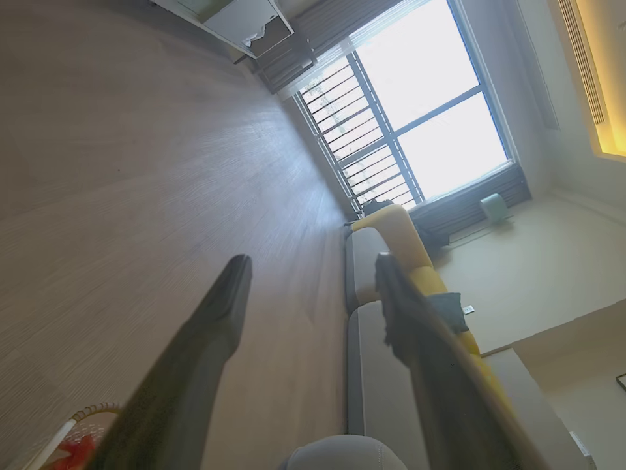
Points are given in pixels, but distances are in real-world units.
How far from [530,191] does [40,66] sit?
3.928 metres

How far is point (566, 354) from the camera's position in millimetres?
2051

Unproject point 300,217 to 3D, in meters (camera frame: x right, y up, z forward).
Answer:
(-0.079, 0.116, 2.055)

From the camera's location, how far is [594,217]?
8.664 feet

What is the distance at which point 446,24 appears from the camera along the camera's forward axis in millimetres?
3051

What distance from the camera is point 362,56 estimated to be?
323.0 centimetres

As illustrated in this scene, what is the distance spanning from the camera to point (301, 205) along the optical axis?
2197 mm

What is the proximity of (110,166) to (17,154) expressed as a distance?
21.3 cm

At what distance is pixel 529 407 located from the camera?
165.4 cm

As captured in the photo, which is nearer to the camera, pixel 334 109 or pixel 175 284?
pixel 175 284

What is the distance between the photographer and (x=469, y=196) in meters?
3.451

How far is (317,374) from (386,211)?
189.8 cm

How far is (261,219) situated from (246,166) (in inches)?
12.47

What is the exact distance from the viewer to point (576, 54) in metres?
2.291

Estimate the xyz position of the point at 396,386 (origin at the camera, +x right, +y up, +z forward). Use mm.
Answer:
(330, -600, 1268)

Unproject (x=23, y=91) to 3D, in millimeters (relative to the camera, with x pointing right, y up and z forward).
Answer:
(-630, 311, 673)

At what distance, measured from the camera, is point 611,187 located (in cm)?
252.0

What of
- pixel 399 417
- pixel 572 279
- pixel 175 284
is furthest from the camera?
pixel 572 279

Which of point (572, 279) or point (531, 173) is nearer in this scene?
point (572, 279)

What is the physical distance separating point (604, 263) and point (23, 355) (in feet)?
10.056

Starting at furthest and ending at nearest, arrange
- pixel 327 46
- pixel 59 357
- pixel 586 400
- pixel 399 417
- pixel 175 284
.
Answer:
pixel 327 46 > pixel 586 400 > pixel 399 417 > pixel 175 284 > pixel 59 357

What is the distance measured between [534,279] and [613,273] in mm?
496

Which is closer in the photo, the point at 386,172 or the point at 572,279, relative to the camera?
the point at 572,279
